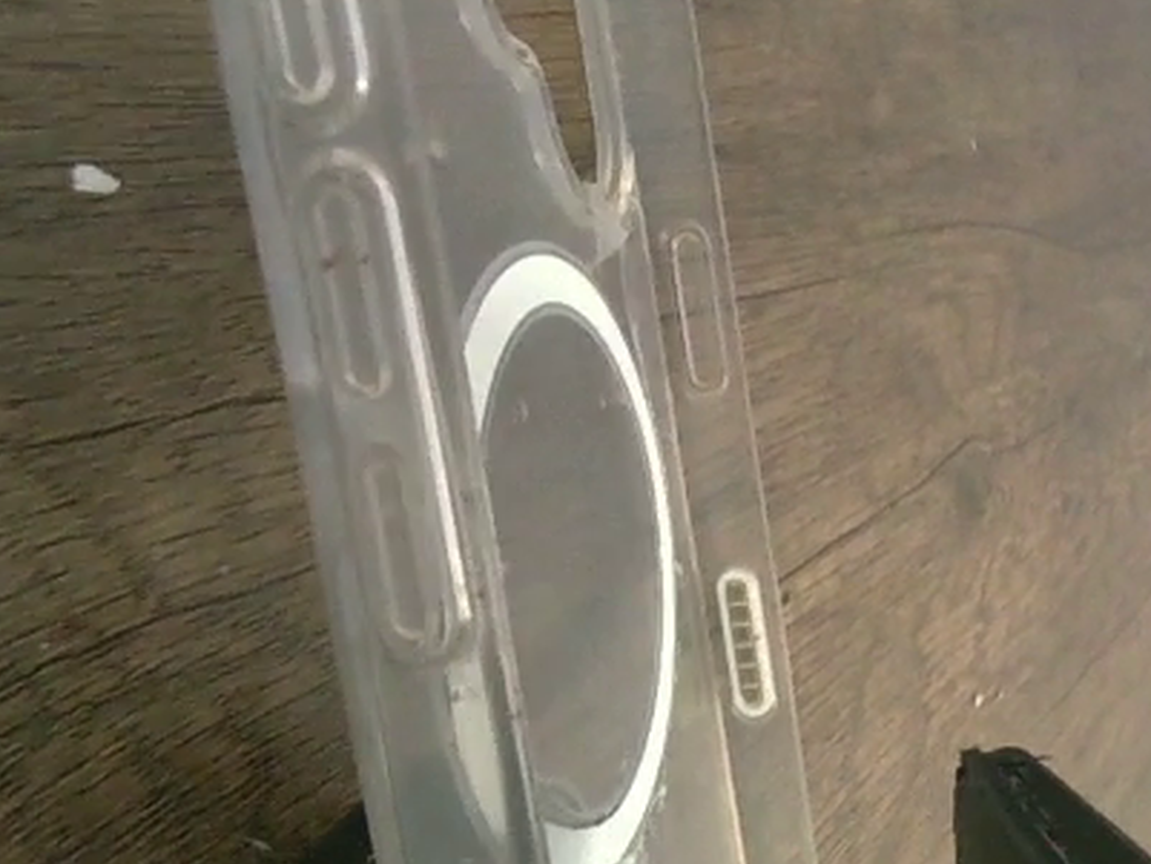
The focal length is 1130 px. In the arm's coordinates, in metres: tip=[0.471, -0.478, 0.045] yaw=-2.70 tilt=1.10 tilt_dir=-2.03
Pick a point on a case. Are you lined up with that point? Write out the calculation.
Case: at (506, 328)
Where the gripper would land, going straight down: (534, 794)
Gap right in the image ≈ -0.005 m
Gap up in the image ≈ 0.044 m
Image right, in the arm's axes = (cos(yaw), sin(yaw)) = (cos(-2.70), sin(-2.70)) = (-0.904, -0.427)
Image up, in the arm's axes = (-sin(yaw), cos(yaw)) = (0.427, -0.904)
Move = gap right × image right + gap up × image up = -0.005 × (-0.904, -0.427) + 0.044 × (0.427, -0.904) = (0.023, -0.038) m
New position = tip + move = (0.471, -0.478) + (0.023, -0.038) = (0.494, -0.516) m
Length of the move = √(0.023² + (-0.038)²) = 0.044 m
Lined up (within 0.02 m)? 0.044 ≥ 0.02, so no
